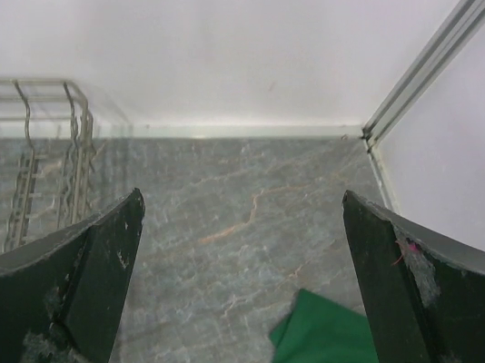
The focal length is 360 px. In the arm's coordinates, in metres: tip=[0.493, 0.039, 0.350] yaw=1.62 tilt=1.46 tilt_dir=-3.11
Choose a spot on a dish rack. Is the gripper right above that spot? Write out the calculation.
Dish rack: at (24, 178)
Spot straight below the gripper: (198, 324)
Error right in the image ≈ -0.249 m
Error up in the image ≈ 0.173 m
Image right, in the arm's axes = (cos(yaw), sin(yaw)) = (cos(1.62), sin(1.62)) = (-0.049, 0.999)
Image up, in the arm's axes = (-sin(yaw), cos(yaw)) = (-0.999, -0.049)
Move = error right · image right + error up · image up = -0.249 · (-0.049, 0.999) + 0.173 · (-0.999, -0.049) = (-0.161, -0.257) m
New position = tip + move = (0.493, 0.039) + (-0.161, -0.257) = (0.332, -0.218) m
Distance to move = √((-0.161)² + (-0.257)²) = 0.303 m
Lined up (within 0.02 m)? 0.303 ≥ 0.02, so no
